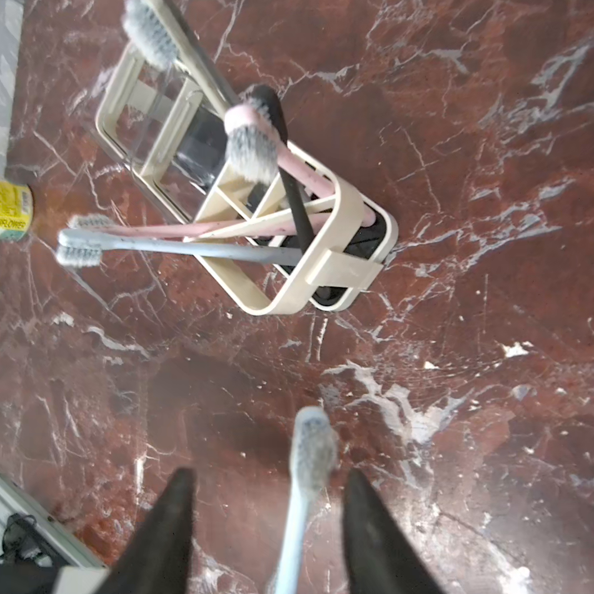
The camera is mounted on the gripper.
- the toothbrush seen at <83, 244> depth along approach from the jaw tips (inches): 4.2
- hand lateral shift for the toothbrush seen at <83, 244> (inches; positive means right): -3.6
